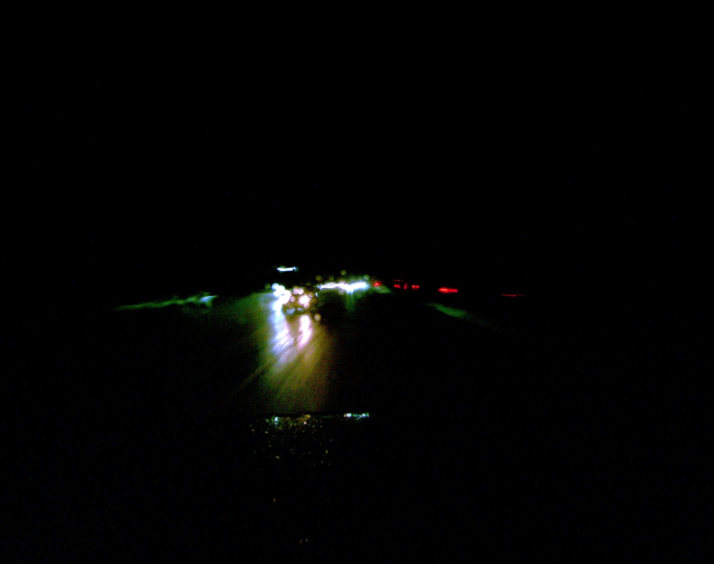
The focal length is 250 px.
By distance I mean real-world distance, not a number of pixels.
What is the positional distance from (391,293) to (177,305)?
18114mm

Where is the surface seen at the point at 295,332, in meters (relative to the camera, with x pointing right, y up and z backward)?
(-2.17, -1.66, -8.67)

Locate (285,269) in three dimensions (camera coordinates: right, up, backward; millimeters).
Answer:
(-7882, 1669, -27210)

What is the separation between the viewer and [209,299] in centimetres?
2124

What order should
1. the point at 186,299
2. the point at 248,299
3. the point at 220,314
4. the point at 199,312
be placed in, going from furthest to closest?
the point at 248,299 → the point at 186,299 → the point at 199,312 → the point at 220,314

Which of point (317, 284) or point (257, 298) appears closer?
point (257, 298)

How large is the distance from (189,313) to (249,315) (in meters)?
5.22

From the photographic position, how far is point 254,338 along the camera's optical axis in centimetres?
808

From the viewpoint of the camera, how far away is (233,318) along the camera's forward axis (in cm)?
1300

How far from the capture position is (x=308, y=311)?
47.5ft

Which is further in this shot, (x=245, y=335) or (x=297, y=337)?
(x=245, y=335)

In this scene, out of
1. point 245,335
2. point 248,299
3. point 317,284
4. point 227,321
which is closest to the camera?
point 245,335

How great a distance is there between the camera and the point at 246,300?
1104 inches

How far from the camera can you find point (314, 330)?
9.07 metres

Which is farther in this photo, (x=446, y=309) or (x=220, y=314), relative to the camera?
(x=220, y=314)

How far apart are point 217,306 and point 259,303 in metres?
3.47

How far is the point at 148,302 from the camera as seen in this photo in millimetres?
15205

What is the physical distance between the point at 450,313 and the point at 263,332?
672cm

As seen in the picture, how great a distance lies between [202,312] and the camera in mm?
16445

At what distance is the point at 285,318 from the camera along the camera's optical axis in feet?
40.4

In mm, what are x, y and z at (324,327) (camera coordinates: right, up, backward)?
(-1309, -1629, -9622)

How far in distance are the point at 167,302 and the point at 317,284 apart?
2240cm

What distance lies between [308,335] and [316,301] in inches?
319
